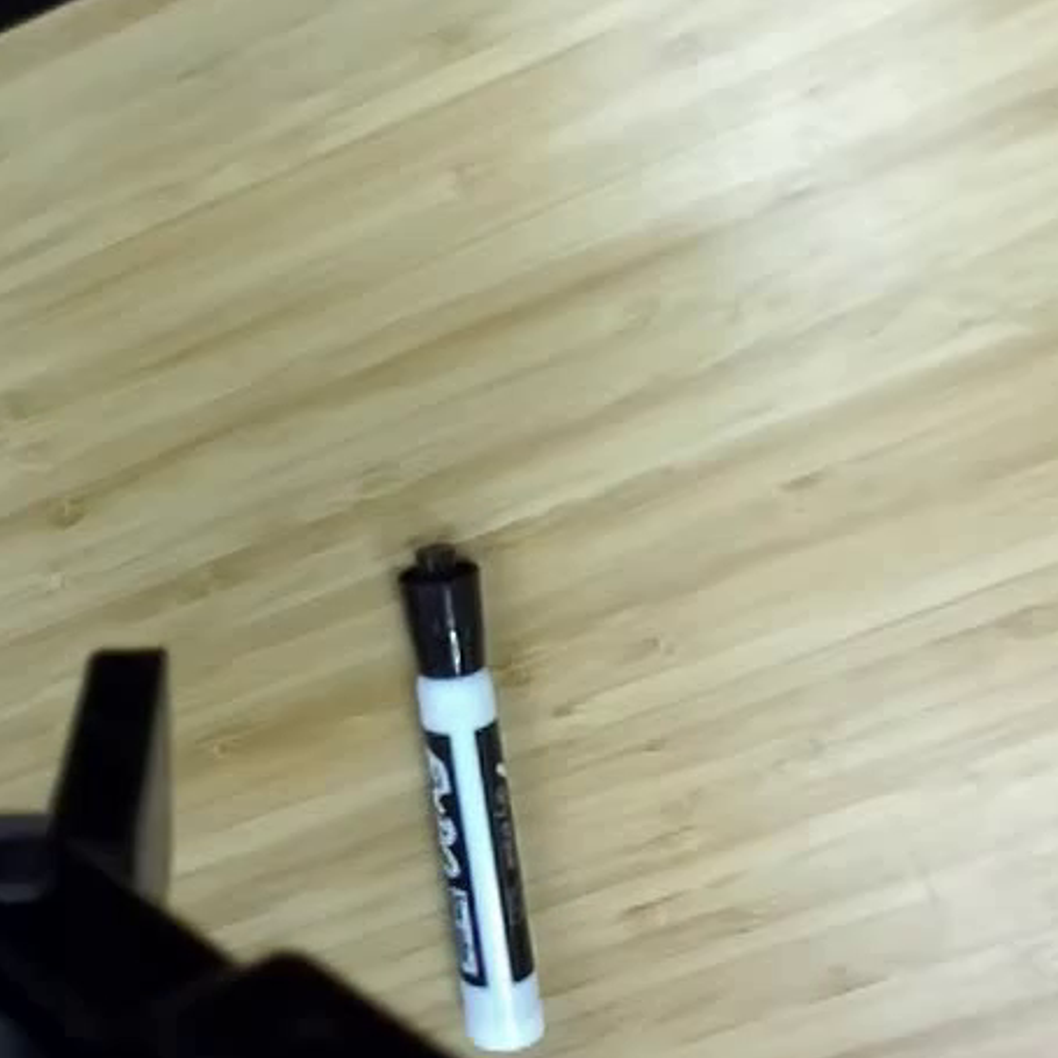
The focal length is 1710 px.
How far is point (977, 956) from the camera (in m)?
0.408
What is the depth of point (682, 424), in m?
0.380
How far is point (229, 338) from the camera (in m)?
0.381
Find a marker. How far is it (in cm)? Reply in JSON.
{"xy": [445, 582], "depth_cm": 37.3}
